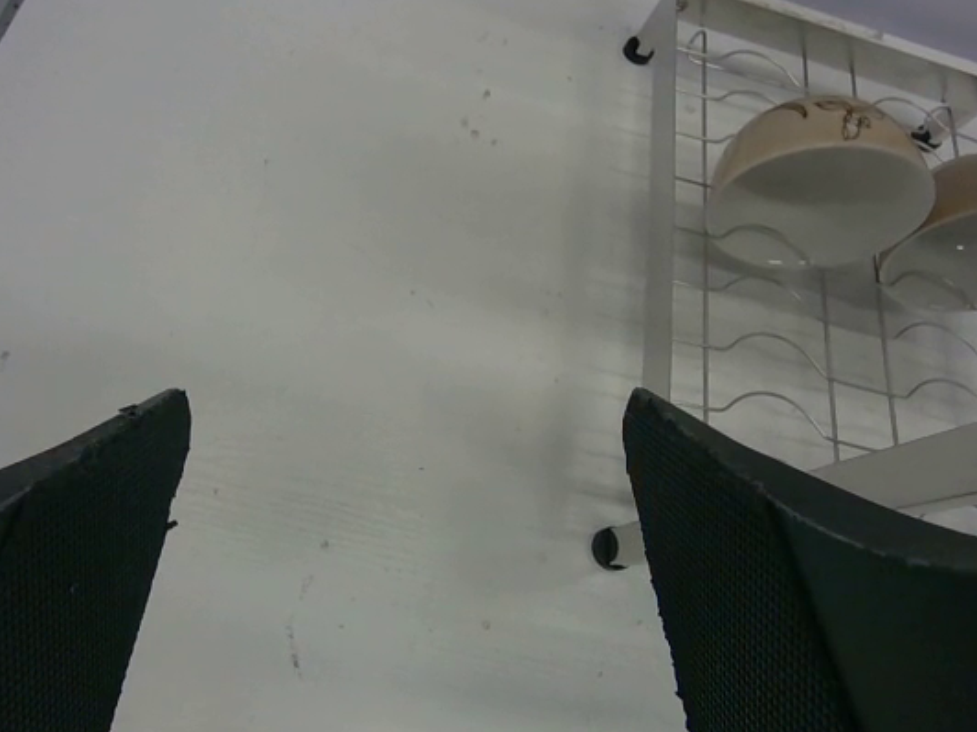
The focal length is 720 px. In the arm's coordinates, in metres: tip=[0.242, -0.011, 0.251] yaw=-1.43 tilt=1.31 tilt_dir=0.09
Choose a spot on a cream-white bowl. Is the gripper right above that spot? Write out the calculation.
Cream-white bowl: at (823, 182)
Spot straight below the gripper: (317, 580)
Offset right in the picture ≈ 0.251 m
Offset up in the picture ≈ 0.199 m
Picture right, in the arm's axes = (cos(yaw), sin(yaw)) = (cos(-1.43), sin(-1.43)) = (0.140, -0.990)
Picture up, in the arm's axes = (-sin(yaw), cos(yaw)) = (0.990, 0.140)
Move = offset right × picture right + offset up × picture up = 0.251 × (0.140, -0.990) + 0.199 × (0.990, 0.140) = (0.232, -0.221) m
Goal = tip + move = (0.242, -0.011) + (0.232, -0.221) = (0.474, -0.232) m
Distance to move = √(0.232² + (-0.221)²) = 0.320 m
Lined up (within 0.02 m)? 0.320 ≥ 0.02, so no
